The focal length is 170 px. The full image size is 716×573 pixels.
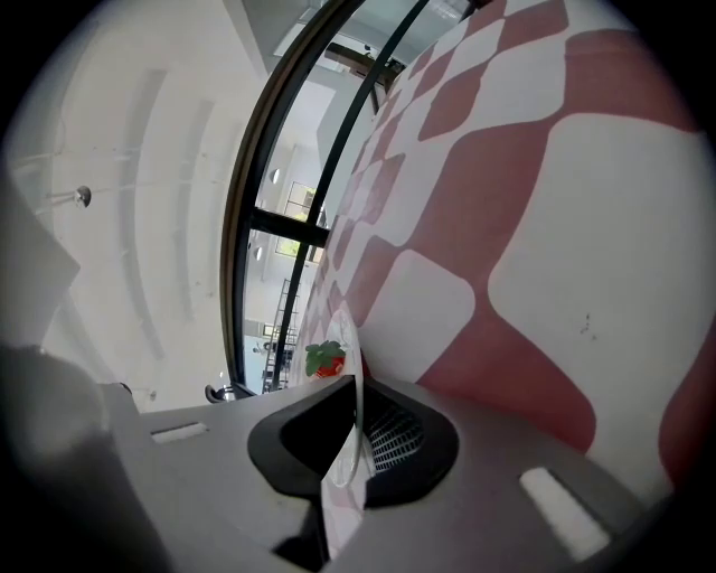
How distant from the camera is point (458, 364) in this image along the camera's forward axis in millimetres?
66

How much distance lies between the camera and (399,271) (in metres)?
0.120

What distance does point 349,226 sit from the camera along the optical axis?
0.258 m

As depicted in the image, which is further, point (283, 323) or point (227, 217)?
point (283, 323)

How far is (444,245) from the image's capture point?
0.087 m

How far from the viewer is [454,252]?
80 mm

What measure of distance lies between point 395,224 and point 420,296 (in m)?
0.072

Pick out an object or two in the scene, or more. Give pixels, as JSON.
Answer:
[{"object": "plate", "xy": [339, 492]}]

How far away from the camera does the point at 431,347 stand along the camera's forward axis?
8.2cm

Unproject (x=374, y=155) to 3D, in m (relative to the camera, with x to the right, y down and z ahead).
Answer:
(0.023, -0.213, 0.227)

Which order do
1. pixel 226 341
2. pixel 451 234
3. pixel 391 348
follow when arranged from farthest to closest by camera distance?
pixel 226 341 > pixel 391 348 > pixel 451 234

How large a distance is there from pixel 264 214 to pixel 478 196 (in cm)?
48.6

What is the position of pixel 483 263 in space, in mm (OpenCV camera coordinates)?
(55, -11, 64)

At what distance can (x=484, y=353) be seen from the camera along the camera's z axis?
2.22 inches

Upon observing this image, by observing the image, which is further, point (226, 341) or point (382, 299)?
point (226, 341)

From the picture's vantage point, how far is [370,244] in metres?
0.174

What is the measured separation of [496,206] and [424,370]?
8.9cm
